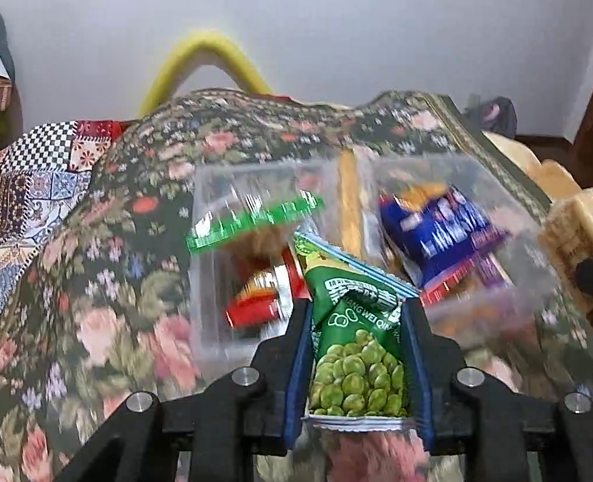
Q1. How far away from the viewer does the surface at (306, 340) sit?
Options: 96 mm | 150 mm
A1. 96 mm

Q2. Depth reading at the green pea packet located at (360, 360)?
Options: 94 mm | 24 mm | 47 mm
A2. 94 mm

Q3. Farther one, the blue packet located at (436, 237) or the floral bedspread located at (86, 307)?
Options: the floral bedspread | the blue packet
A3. the floral bedspread

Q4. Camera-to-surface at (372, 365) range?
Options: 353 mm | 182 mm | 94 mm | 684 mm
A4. 94 mm

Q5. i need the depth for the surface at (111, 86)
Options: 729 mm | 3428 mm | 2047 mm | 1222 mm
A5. 1222 mm

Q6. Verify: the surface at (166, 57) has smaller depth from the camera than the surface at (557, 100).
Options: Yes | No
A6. Yes

